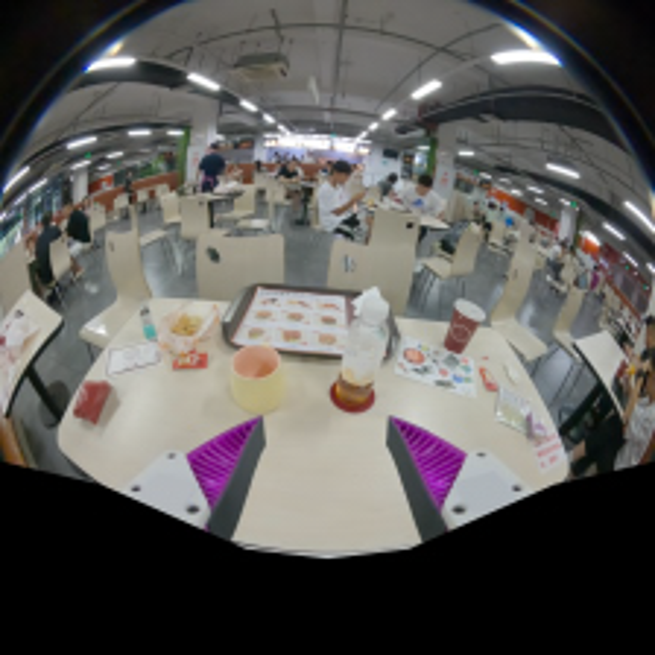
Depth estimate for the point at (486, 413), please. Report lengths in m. About 0.463 m
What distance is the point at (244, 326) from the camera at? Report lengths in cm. About 62.2 cm
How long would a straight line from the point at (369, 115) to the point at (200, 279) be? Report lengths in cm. About 752.4 cm
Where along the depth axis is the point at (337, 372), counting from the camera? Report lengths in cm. About 53.7 cm
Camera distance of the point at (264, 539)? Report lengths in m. About 0.247 m
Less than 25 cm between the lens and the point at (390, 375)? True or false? False
